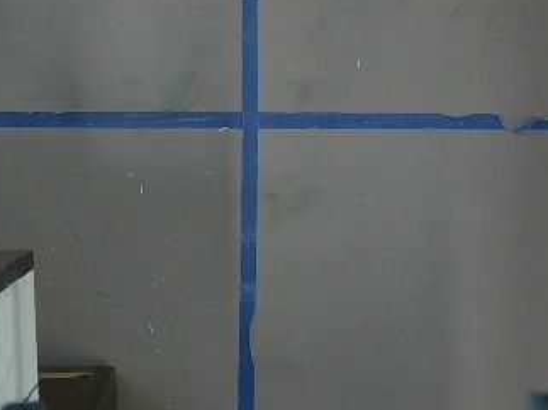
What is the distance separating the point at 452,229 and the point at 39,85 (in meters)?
0.27

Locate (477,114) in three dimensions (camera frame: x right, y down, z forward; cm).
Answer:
(12.3, -5.5, 48.4)

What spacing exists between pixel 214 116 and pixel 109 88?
6.6 cm

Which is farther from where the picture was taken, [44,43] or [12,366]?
[44,43]

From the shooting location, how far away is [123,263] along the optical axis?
1.601ft

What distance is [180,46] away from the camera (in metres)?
0.47

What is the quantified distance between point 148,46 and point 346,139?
13.4 cm

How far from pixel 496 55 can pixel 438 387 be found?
0.679 ft

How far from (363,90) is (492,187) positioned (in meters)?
0.10

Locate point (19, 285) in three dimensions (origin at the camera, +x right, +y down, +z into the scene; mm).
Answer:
(-124, 39, 384)

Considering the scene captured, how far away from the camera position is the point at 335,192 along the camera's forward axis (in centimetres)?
48.7

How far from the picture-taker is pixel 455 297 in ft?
1.64

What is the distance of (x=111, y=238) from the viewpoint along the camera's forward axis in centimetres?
48.5

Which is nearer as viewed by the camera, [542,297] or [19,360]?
[19,360]

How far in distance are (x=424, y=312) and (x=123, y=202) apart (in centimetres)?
19.8

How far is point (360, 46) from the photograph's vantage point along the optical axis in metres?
0.47

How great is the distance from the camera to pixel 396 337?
50.2 cm

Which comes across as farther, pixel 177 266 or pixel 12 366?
pixel 177 266

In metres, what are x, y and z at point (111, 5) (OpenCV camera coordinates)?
(-0.099, -0.121, 0.464)

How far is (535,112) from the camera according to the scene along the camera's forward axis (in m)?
0.48

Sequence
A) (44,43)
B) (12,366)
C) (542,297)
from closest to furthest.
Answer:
1. (12,366)
2. (44,43)
3. (542,297)

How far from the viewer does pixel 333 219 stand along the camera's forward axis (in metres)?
0.49

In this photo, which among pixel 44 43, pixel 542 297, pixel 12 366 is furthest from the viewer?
pixel 542 297
